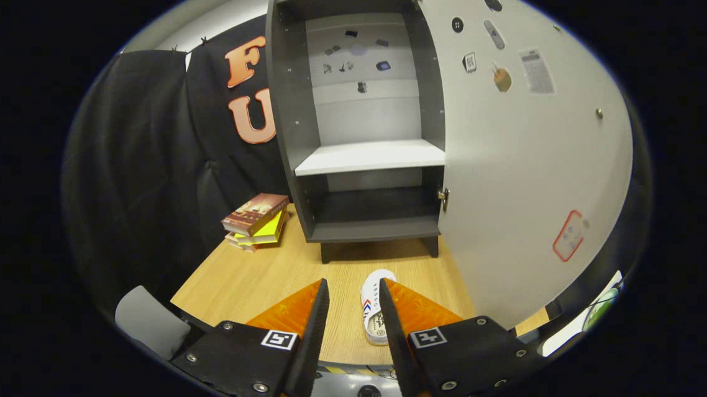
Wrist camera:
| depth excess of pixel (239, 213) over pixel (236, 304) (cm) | 6.3 |
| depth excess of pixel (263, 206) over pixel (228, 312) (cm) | 7.6 |
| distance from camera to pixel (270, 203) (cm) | 16.9 |
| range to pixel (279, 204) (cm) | 16.8 |
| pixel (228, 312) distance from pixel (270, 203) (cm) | 11.1 |
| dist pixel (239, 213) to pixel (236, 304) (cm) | 9.4 |
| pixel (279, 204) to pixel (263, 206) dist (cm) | 1.6 |
